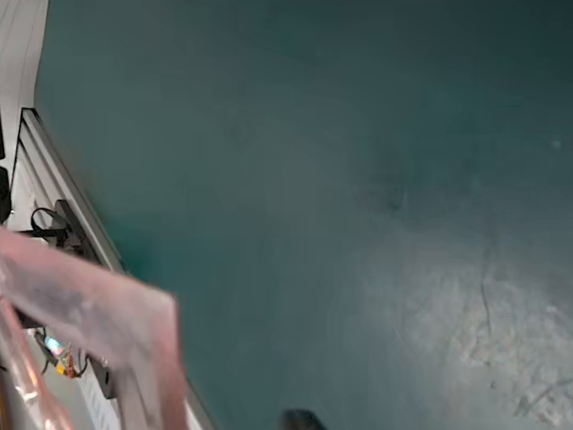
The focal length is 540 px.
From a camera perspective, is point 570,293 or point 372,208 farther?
point 372,208

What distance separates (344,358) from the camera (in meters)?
0.259

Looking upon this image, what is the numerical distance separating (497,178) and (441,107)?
31 millimetres

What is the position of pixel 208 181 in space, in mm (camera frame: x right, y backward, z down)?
(-48, -327, -19)

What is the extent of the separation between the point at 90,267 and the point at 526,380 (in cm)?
17.3

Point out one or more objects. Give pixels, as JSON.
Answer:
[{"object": "pink-tinted triangle ruler", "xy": [89, 289]}]

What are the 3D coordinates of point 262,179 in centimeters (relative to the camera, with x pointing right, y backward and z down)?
(-1.5, -29.5, -1.8)

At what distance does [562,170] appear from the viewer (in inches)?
7.93

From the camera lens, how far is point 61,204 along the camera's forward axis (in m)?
0.478

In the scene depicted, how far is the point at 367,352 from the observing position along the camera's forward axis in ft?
0.827

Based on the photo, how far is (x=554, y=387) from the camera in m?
0.205

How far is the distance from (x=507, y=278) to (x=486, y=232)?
0.015 metres

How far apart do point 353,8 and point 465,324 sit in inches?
5.01

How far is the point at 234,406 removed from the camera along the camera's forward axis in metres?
0.311

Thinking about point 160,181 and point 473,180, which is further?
point 160,181

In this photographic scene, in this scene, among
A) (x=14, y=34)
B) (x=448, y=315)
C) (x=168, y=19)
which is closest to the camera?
(x=448, y=315)

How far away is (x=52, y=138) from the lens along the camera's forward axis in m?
0.522

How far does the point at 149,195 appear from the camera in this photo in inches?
14.76
